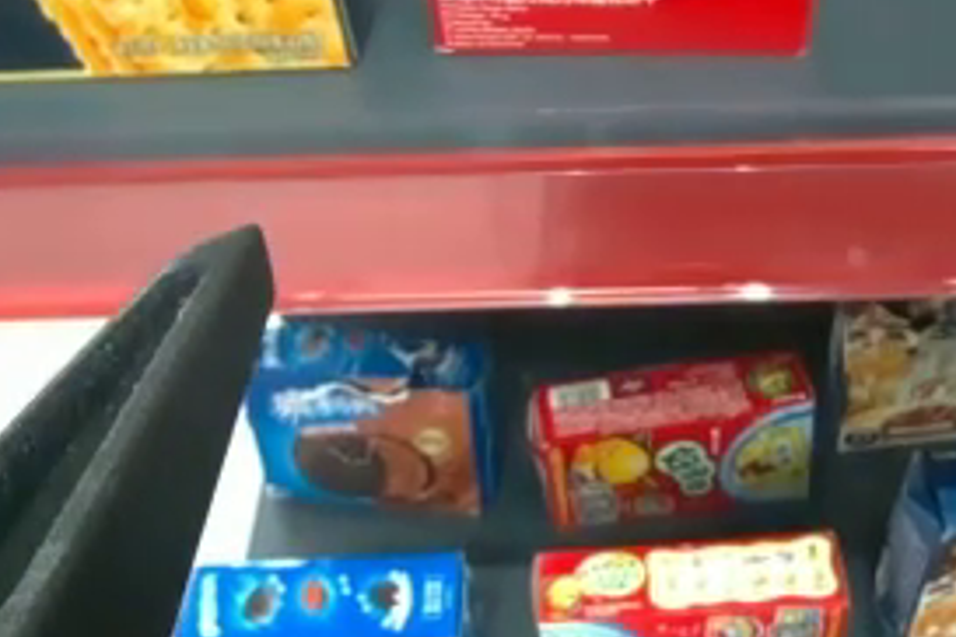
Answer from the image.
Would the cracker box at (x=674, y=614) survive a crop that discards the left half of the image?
Yes

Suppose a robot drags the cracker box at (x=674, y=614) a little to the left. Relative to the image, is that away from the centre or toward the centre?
Toward the centre

